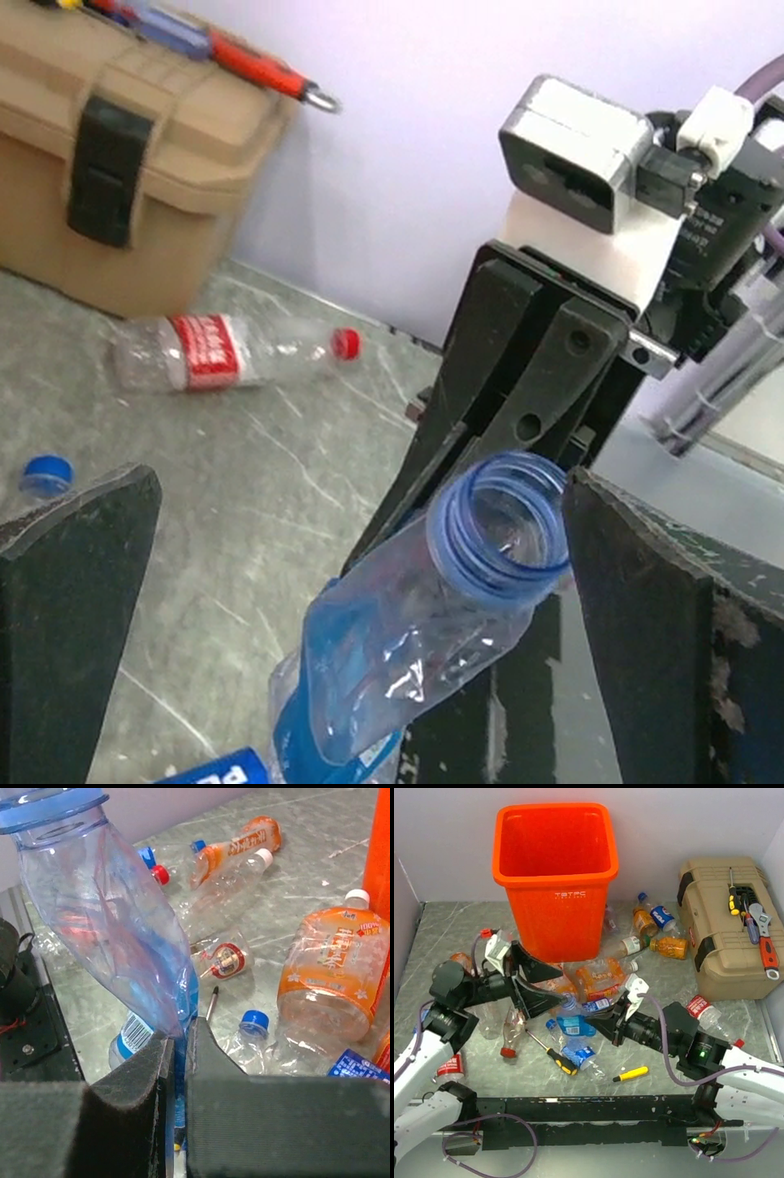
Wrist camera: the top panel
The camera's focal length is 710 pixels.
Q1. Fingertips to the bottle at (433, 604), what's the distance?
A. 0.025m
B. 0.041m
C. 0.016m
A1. B.

